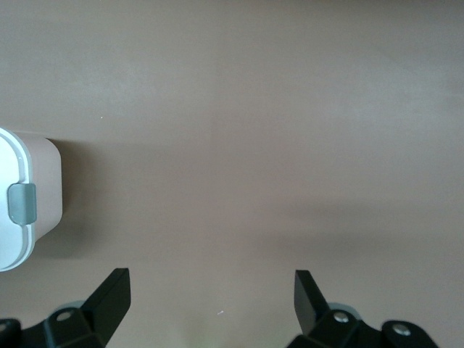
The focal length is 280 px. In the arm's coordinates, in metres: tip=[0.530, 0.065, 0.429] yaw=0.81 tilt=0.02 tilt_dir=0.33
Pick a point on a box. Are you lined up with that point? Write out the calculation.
Box: pixel (19, 211)
Where the gripper would land: (222, 178)
Offset right in the picture ≈ -0.315 m
Offset up in the picture ≈ -0.025 m
Picture right, in the arm's axes = (cos(yaw), sin(yaw)) = (cos(0.81), sin(0.81)) = (0.689, 0.724)
Picture up, in the arm's axes = (-sin(yaw), cos(yaw)) = (-0.724, 0.689)
Move = offset right × picture right + offset up × picture up = -0.315 × (0.689, 0.724) + (-0.025) × (-0.724, 0.689) = (-0.199, -0.245) m
Goal = tip + move = (0.530, 0.065) + (-0.199, -0.245) = (0.331, -0.180) m
Distance to move = √((-0.199)² + (-0.245)²) = 0.316 m
Lined up (within 0.02 m)? 0.316 ≥ 0.02, so no
